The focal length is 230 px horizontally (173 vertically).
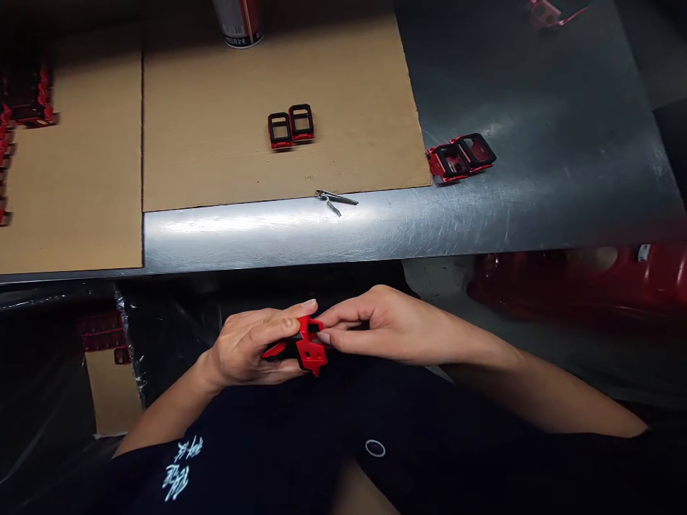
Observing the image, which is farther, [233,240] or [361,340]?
[233,240]

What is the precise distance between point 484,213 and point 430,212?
68 mm

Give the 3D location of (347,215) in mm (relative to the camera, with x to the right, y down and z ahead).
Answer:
(3, -77, 324)

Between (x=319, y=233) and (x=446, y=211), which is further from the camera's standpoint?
(x=446, y=211)

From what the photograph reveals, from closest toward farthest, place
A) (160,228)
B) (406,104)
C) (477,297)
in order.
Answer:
1. (160,228)
2. (406,104)
3. (477,297)

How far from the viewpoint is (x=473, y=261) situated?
129.4 cm

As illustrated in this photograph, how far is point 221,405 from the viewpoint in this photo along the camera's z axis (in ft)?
1.071

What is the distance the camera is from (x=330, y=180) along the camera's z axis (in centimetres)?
32.2

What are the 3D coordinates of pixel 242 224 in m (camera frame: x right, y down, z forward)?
(-0.139, -0.062, 0.294)

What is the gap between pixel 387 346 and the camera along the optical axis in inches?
7.39

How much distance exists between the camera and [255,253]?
0.295 meters

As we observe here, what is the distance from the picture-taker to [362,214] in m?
0.329

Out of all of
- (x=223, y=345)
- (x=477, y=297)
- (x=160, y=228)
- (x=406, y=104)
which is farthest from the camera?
(x=477, y=297)

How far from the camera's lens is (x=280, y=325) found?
174 millimetres

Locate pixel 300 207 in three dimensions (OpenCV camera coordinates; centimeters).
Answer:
(-5.9, -9.3, 31.2)

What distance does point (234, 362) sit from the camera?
171 mm

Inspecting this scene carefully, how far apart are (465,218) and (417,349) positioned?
253 mm

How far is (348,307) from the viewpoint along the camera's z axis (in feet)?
0.671

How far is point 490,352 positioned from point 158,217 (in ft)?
1.337

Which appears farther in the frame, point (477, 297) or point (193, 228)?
point (477, 297)

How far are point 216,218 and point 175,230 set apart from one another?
6.6 centimetres

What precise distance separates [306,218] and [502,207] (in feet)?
0.829

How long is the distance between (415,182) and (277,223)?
0.199 metres
